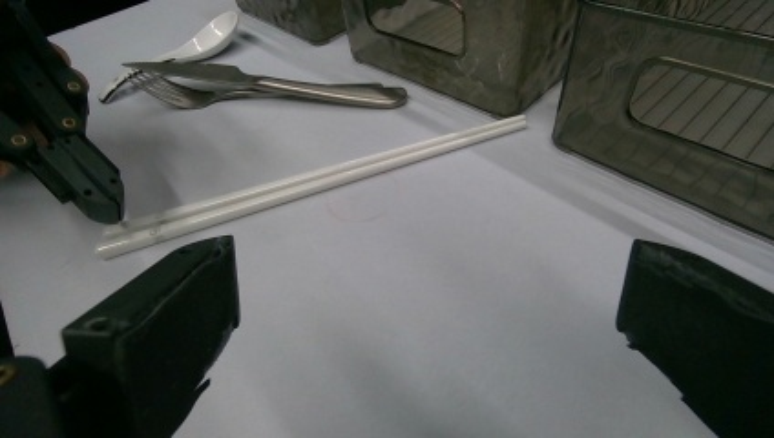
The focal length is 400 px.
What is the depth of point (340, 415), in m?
0.143
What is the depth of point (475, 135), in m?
0.231
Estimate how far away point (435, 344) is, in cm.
15.5
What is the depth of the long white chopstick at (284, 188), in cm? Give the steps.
Physical span ≈ 25.2 cm
Opposite edges: (97, 245), (524, 117)
Apparent span = sqrt((524 - 97)^2 + (245 - 117)^2) = 446 px
Distance = focal length * physical span / apparent span = 400 * 25.2 / 446 = 22.6 cm
